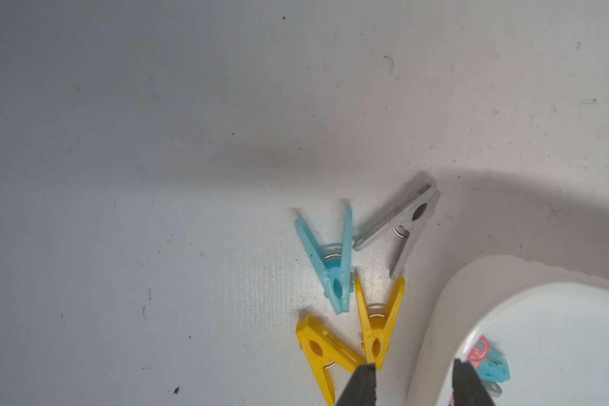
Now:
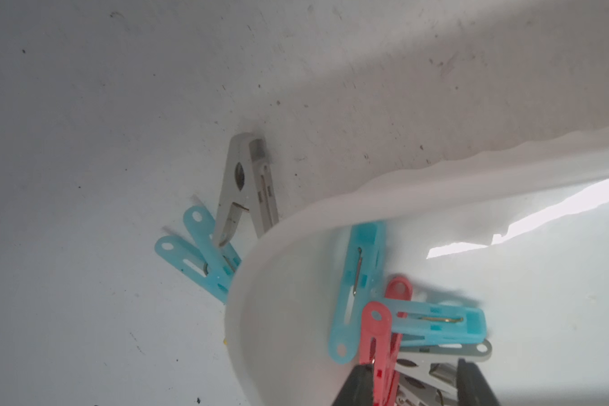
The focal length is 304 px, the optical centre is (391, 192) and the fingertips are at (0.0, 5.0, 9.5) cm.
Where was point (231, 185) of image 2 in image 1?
[406, 213]
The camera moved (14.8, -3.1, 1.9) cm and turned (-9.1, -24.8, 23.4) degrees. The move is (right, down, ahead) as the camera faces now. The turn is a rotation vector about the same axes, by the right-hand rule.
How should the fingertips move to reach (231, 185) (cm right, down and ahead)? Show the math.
Same point in image 1: (406, 213)
Lens distortion: small
Without the rotation = (406, 213) rotated by (9.1, 24.8, -23.4) degrees = (544, 127)
Parallax in x = 544 - 231 = 313 px
Pixels from centre = 544 - 391 = 153 px
Depth = (focal length × move right - pixels from centre × move ahead) / parallax = (304 × 14.8 - 153 × 1.9) / 313 = (4499.2 - 290.7) / 313 = 4208.5 / 313 = 13.4 cm
Right of the camera = (x - centre x) × depth / focal length = (231 - 391) × 13.4 / 304 = -7.1 cm
Down from the camera = (y - centre y) × depth / focal length = (185 - 192) × 13.4 / 304 = -0.3 cm
Offset = (right, down, depth) - fingertips = (-7.1, -0.3, 13.4) - (0.0, 5.0, 9.5) = (-7.1, -5.3, 3.9) cm
Would the fingertips close on that exact spot? no
